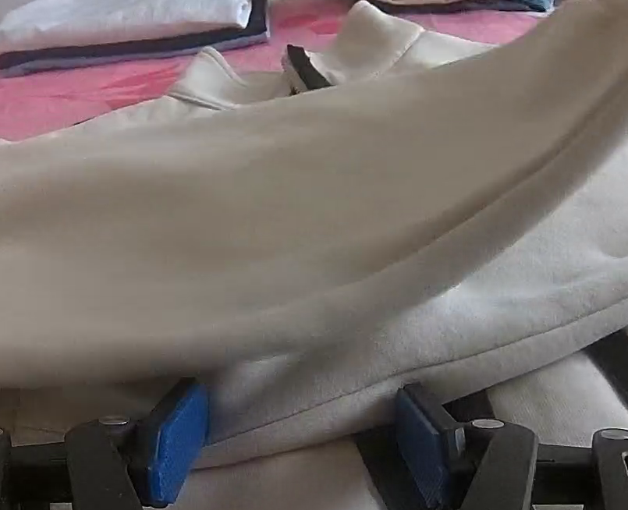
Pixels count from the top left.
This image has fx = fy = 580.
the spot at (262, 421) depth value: 143 mm
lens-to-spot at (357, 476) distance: 143 mm
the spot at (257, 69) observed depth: 466 mm
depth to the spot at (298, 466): 145 mm
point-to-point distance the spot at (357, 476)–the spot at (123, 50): 502 mm
